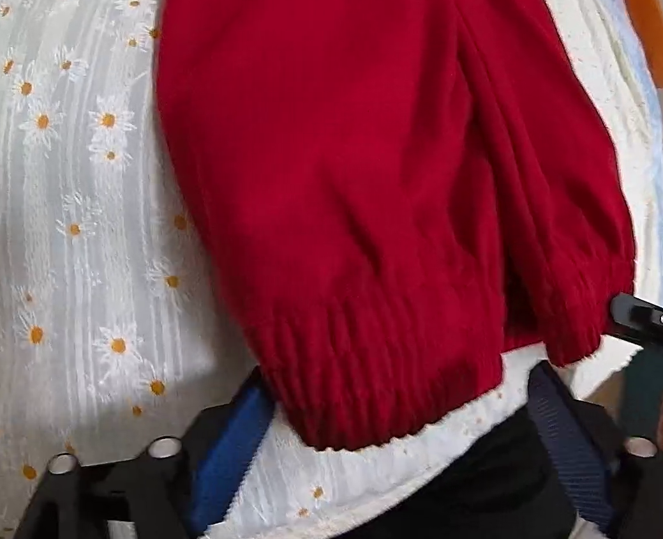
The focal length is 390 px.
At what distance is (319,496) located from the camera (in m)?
0.153

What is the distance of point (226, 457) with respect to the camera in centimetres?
8.1

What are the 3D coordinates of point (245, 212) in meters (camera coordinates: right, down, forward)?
(-0.024, -0.015, 0.106)

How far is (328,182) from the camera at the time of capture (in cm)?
11.7

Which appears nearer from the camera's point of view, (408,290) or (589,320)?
(408,290)

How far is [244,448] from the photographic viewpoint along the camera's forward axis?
0.296ft

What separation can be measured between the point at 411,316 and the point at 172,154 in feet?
0.306

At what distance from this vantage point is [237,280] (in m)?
0.108

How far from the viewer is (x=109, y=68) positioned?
110mm

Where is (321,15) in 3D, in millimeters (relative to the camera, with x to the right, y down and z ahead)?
(-7, -91, 121)

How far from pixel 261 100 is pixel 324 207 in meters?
0.039

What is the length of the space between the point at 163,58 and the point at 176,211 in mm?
54

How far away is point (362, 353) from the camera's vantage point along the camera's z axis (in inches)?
4.38

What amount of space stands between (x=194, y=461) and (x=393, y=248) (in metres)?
0.084

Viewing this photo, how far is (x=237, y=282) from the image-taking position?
0.108m

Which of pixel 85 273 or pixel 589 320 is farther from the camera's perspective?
pixel 589 320

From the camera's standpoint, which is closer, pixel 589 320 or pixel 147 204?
pixel 147 204

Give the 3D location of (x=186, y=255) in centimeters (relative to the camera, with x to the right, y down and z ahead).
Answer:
(-4.9, -0.5, 12.6)

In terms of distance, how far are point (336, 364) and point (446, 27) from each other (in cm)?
14.9

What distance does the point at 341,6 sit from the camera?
0.125 meters

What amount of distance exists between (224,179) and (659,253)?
2.716 feet
